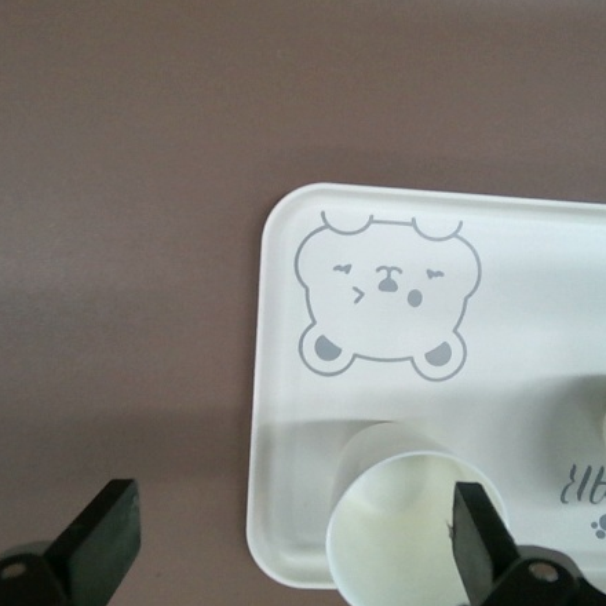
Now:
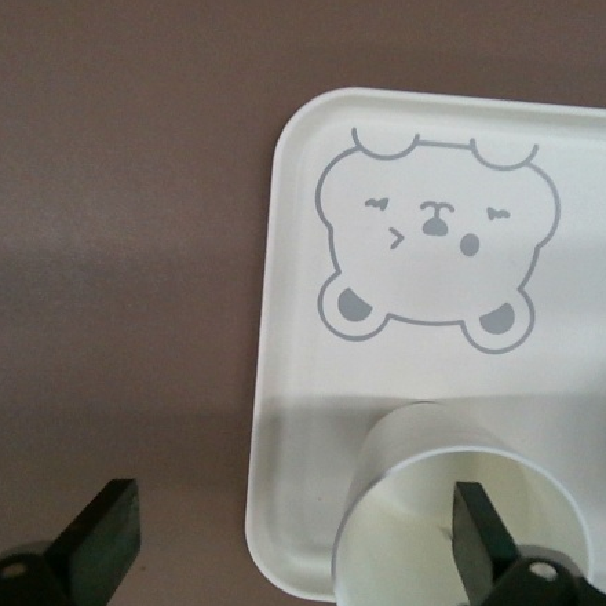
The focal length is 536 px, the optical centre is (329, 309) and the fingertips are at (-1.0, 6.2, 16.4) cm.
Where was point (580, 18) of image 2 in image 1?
[489, 127]
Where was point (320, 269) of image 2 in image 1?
[300, 320]
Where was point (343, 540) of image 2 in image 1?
[330, 533]
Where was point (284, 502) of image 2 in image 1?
[276, 509]
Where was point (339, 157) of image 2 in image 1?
[312, 233]
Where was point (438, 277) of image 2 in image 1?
[392, 324]
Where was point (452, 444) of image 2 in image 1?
[407, 450]
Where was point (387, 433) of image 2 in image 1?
[357, 448]
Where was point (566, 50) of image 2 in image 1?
[480, 151]
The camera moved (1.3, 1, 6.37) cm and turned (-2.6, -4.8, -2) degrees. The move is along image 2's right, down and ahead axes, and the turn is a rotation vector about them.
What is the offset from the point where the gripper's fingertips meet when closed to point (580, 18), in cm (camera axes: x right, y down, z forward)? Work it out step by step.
In image 1: (489, 127)
Lens distortion: small
With the camera's turn undone = (489, 127) rotated by (2.6, 4.8, 2) degrees = (550, 100)
Shift in y = 100 - 18 = 82 px
Pixels from centre = 100 - 309 = -209 px
Depth = (focal length * move down - pixels from centre * move ahead) / shift = (536 * 1 - (-209) * 6.37) / 82 = (536 - (-1331.33)) / 82 = 1867.33 / 82 = 22.8 cm
Right of the camera ~ 10.8 cm
Down from the camera ~ -12.5 cm
Offset = (right, down, depth) - fingertips = (10.8, -12.5, 22.8) - (-1.0, 6.2, 16.4) = (11.8, -18.7, 6.4) cm
Is that point where the fingertips would close? no
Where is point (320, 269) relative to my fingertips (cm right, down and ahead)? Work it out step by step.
In image 1: (300, 320)
Lens distortion: small
With the camera's turn undone = (300, 320) rotated by (2.6, 4.8, 2) degrees = (345, 295)
Shift in y = 295 - 269 = 26 px
Pixels from centre = 295 - 309 = -14 px
Depth = (focal length * move down - pixels from centre * move ahead) / shift = (536 * 1 - (-14) * 6.37) / 26 = (536 - (-89.18)) / 26 = 625.18 / 26 = 24.0 cm
Right of the camera = (x - centre x) * depth / focal length = (320 - 329) * 24.0 / 536 = -0.4 cm
Down from the camera = (y - centre y) * depth / focal length = (269 - 309) * 24.0 / 536 = -1.8 cm
Offset = (right, down, depth) - fingertips = (-0.4, -1.8, 24.0) - (-1.0, 6.2, 16.4) = (0.6, -8.0, 7.6) cm
Is that point where the fingertips would close? no
